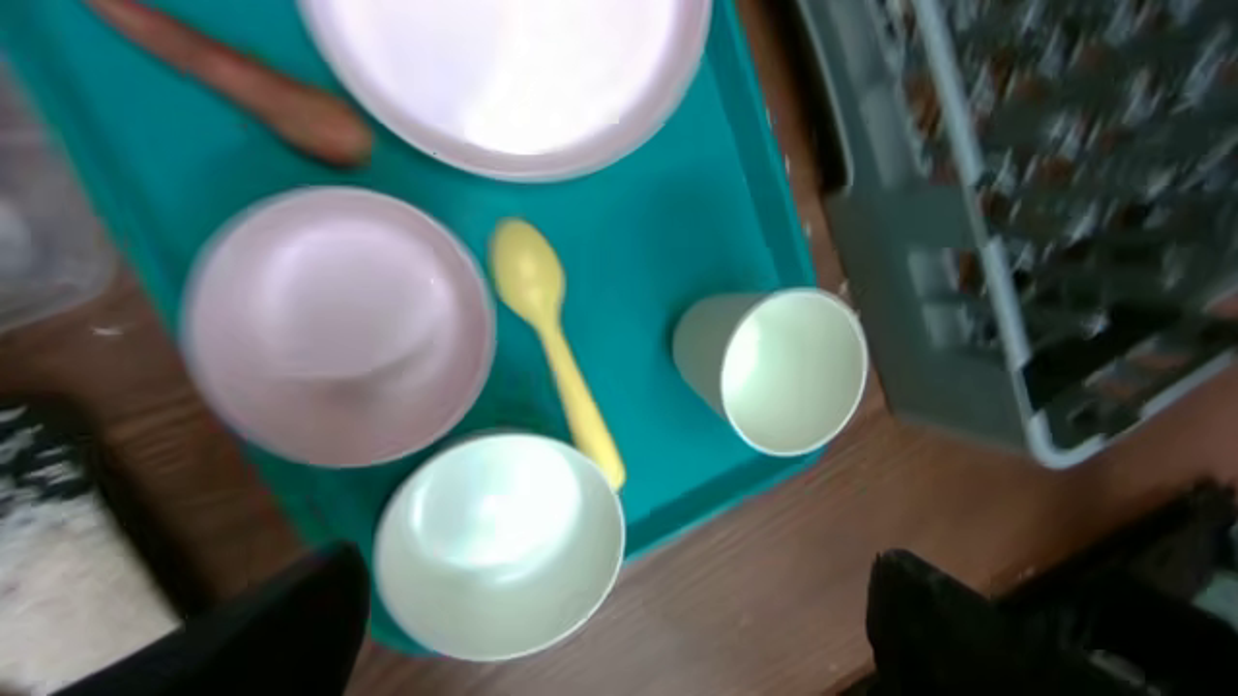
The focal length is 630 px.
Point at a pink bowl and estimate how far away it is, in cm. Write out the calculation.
Pixel: (341, 318)
Edge pixels: (337, 186), (337, 466)
Size in pixels = 466 - 186 = 280 px
Physical size ≈ 12.1 cm
Distance from the camera = focal length · physical size / size in pixels = 630 · 12.1 / 280 = 27.2 cm
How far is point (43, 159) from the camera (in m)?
0.255
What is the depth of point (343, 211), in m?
0.269
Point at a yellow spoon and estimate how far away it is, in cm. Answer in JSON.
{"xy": [552, 339], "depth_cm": 33.2}
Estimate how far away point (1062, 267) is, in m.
0.413
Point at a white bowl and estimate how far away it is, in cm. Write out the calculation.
Pixel: (500, 542)
Edge pixels: (374, 547), (623, 547)
Size in pixels = 623 - 374 = 249 px
Physical size ≈ 11.9 cm
Distance from the camera = focal length · physical size / size in pixels = 630 · 11.9 / 249 = 30.1 cm
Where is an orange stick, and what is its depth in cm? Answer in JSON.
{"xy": [244, 78], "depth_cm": 25.5}
